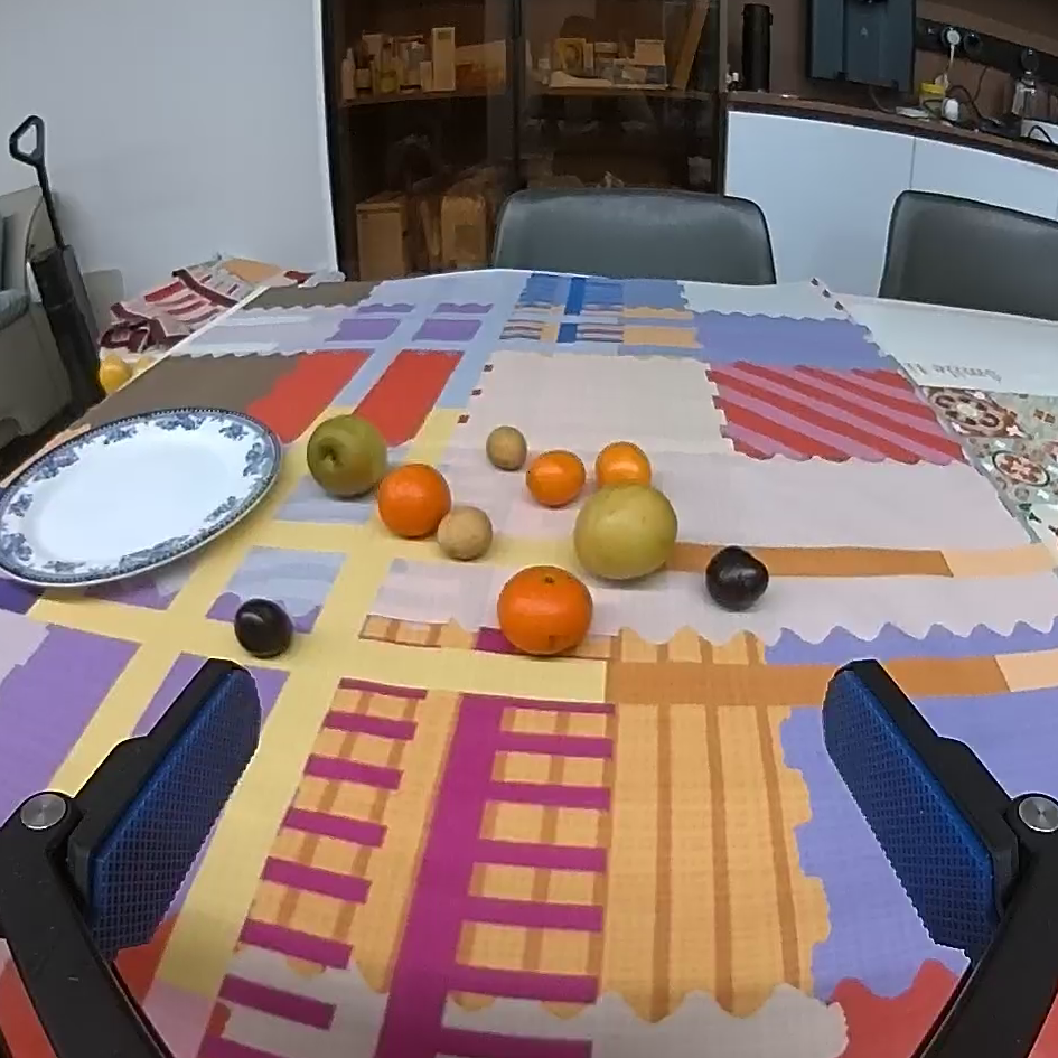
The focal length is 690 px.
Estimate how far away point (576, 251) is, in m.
0.87
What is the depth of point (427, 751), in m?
0.25
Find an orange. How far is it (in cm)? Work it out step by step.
Pixel: (545, 606)
Endpoints: (497, 611), (591, 611)
Apparent size = 591 - 497 = 94 px
True size: about 4.0 cm
Distance = focal length * true size / apparent size = 690 * 4.0 / 94 = 29.4 cm
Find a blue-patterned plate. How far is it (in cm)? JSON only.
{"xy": [129, 494], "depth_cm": 40.5}
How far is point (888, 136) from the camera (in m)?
1.11
